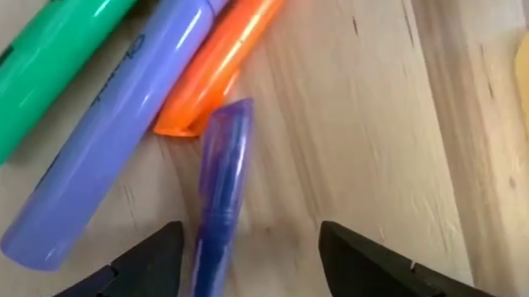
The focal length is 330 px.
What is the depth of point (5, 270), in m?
0.10
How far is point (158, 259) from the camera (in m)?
0.08
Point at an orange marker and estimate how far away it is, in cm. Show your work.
Pixel: (219, 64)
Edge pixels: (197, 52), (236, 76)
Size in the image = sqrt((236 - 197)**2 + (76 - 52)**2) = 46 px
Actual size ~ 1.4 cm
Distance from the camera = focal length * actual size / size in the image = 330 * 1.4 / 46 = 10.0 cm
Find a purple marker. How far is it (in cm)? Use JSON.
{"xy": [217, 213], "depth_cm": 9.7}
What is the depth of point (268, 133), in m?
0.11
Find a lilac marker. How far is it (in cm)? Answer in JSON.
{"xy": [114, 131], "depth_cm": 8.5}
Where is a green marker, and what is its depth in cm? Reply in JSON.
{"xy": [30, 74], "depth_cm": 8.3}
